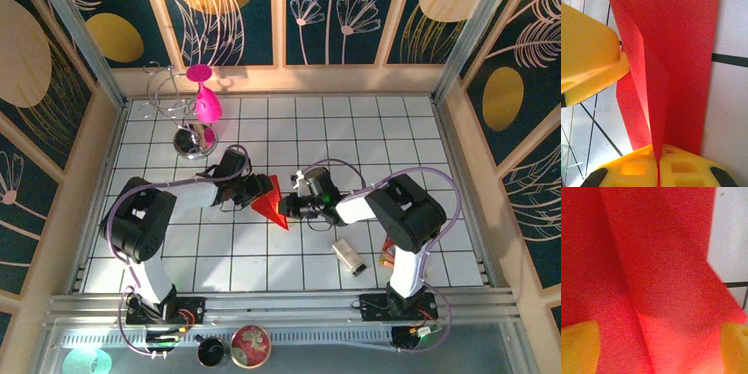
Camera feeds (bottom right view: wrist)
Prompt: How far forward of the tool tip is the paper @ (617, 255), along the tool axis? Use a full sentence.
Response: Measured along the approach axis, the fingertips are short of the paper @ (617, 255) by 0.7 in.

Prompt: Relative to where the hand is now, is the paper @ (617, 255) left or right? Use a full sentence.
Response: Measured against the claw, the paper @ (617, 255) lies left.

